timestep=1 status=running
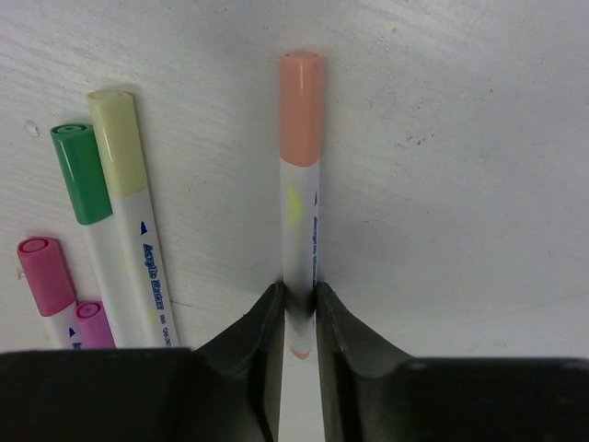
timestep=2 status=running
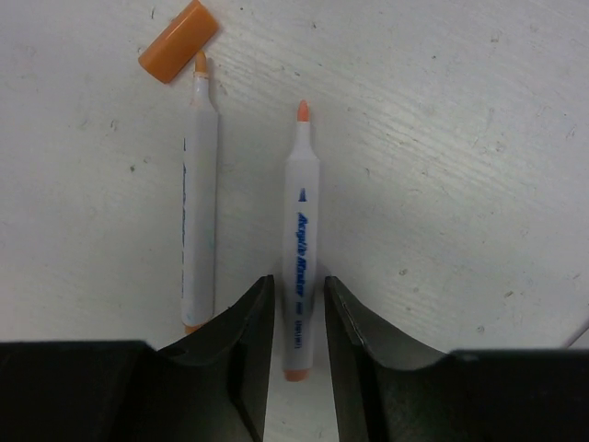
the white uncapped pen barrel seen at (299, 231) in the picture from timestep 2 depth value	14.5cm.
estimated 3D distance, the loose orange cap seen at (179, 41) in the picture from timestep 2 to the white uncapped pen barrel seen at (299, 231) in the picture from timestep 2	8.2cm.
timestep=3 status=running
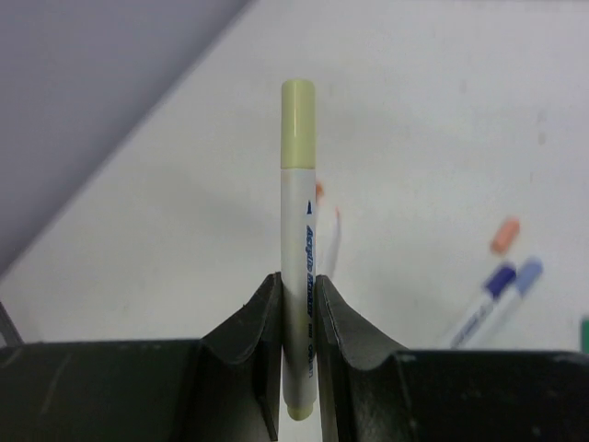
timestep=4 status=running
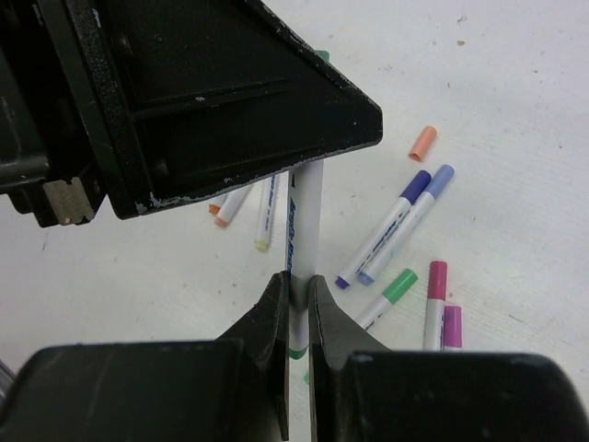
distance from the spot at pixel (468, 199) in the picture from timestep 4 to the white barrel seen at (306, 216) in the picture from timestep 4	22.0cm.
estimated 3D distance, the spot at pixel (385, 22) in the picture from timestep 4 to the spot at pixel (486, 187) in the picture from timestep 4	20.0cm.
